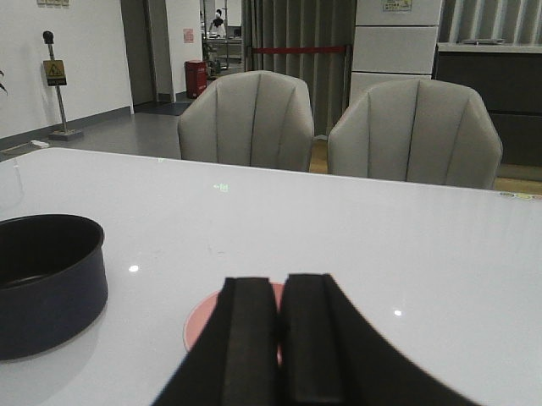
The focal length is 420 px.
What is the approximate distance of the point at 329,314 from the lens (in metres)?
0.09

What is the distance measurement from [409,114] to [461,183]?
0.26 metres

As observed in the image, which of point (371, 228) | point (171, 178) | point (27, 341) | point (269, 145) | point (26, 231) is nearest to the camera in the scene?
point (27, 341)

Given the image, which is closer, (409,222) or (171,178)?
(409,222)

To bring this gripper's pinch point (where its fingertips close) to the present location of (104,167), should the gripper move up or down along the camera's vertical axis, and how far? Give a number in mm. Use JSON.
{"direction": "up", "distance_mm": 92}

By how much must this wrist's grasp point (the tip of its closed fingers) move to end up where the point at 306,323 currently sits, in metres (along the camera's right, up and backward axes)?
(0.005, 0.004, 0.027)

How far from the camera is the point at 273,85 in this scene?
4.690 ft

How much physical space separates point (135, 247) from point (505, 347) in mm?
489

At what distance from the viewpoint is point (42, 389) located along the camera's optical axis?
1.244ft

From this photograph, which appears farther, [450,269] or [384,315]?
[450,269]

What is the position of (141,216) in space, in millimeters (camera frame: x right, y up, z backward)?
(-220, -41, -726)

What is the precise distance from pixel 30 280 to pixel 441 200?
0.69 meters

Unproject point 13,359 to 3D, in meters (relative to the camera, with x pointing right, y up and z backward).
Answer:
(-0.250, -0.163, -0.411)

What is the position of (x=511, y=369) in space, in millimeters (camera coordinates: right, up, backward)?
(234, -170, -405)

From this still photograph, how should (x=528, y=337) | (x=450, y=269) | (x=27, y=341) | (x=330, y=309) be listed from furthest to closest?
(x=450, y=269) > (x=528, y=337) > (x=27, y=341) > (x=330, y=309)

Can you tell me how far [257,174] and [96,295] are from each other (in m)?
0.53

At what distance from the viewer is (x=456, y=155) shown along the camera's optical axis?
3.907 ft

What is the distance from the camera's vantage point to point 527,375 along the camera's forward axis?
397 mm

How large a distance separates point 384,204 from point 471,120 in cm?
55.9

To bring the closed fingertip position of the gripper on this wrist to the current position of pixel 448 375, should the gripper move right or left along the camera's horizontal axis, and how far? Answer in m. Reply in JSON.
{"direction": "right", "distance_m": 0.167}

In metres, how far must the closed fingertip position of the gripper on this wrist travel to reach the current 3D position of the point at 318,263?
0.48

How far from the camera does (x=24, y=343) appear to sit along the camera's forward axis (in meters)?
0.41

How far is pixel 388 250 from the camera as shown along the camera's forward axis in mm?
617

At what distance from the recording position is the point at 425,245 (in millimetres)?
633

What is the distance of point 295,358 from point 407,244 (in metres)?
0.59

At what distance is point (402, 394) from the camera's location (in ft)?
0.22

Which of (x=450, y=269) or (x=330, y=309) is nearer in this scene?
(x=330, y=309)
